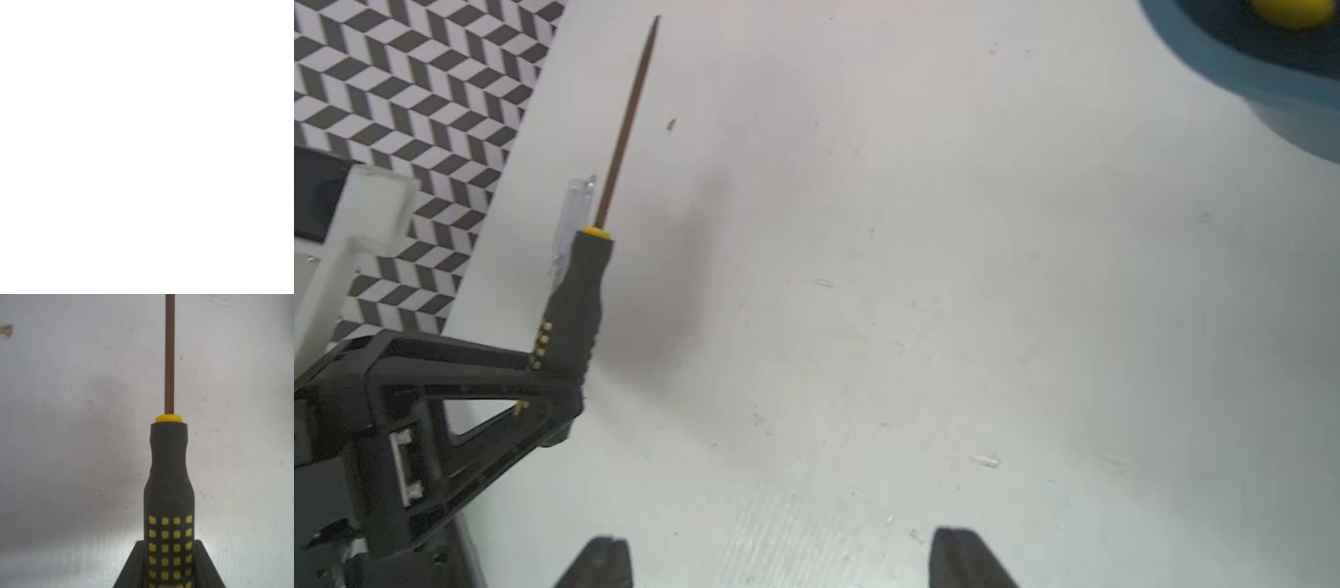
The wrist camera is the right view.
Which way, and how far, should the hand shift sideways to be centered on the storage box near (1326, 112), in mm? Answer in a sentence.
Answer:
With respect to the gripper tips, the lateral displacement of the storage box near (1326, 112) is 93 mm to the right.
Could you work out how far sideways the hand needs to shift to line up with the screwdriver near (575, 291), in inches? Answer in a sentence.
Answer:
The lateral move that lines the hand up with the screwdriver near (575, 291) is 3.1 in to the left.
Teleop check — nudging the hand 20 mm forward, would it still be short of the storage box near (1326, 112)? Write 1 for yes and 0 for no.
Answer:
1
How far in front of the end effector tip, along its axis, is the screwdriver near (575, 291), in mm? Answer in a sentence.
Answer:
Measured along the approach axis, the fingertips are short of the screwdriver near (575, 291) by 167 mm.
